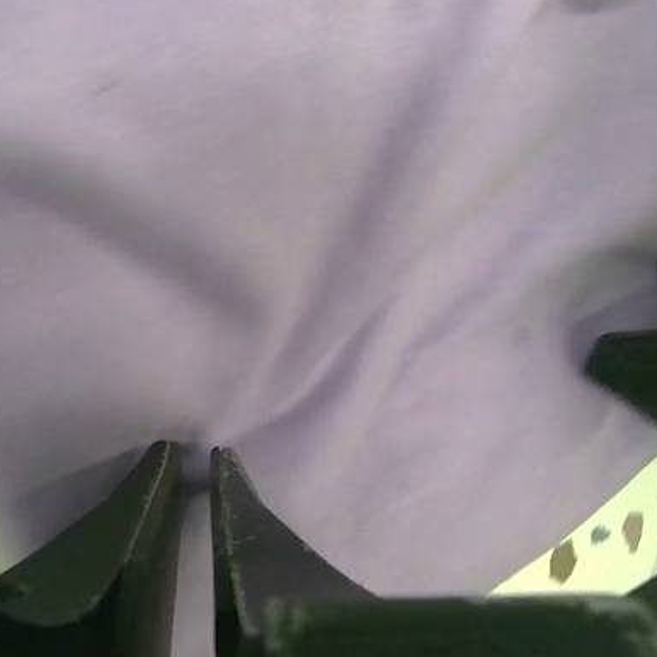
### After going 0.7 inches forward, am I still short of the lavender cloth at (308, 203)?
(1) Yes
(2) No
1

### Where does the lavender cloth sit, left or right, with respect to the gripper?
(1) right
(2) left
1

